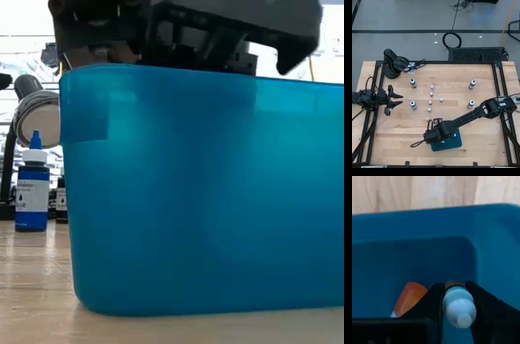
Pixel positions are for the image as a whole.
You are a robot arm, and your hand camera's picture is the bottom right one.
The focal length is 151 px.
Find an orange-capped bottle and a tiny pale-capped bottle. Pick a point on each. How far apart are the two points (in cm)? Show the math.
Orange-capped bottle: at (410, 296), depth: about 12.2 cm
Tiny pale-capped bottle: at (458, 307), depth: about 7.5 cm
Gap in the image plane: about 3.4 cm
Depth gap = 12.2 - 7.5 = 4.7 cm
Total distance = sqrt(gap in the image plane^2 + depth gap^2) = sqrt(3.4^2 + 4.7^2) = 5.8 cm
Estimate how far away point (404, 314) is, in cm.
6.0
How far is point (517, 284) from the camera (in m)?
0.132
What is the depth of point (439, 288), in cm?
8.8
